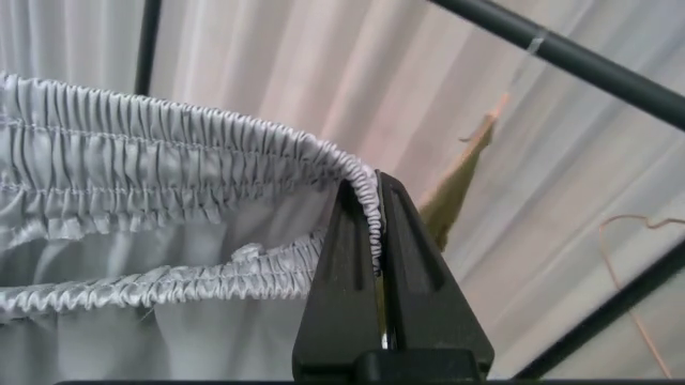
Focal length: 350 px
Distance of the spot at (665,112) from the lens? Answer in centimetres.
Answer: 35.3 cm
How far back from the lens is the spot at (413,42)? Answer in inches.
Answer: 38.7 in
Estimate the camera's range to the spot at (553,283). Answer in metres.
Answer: 1.093 m
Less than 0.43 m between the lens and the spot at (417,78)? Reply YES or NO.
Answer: NO
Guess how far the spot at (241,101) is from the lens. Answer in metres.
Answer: 1.243 m
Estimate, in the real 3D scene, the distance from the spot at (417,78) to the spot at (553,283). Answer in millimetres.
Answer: 780 mm
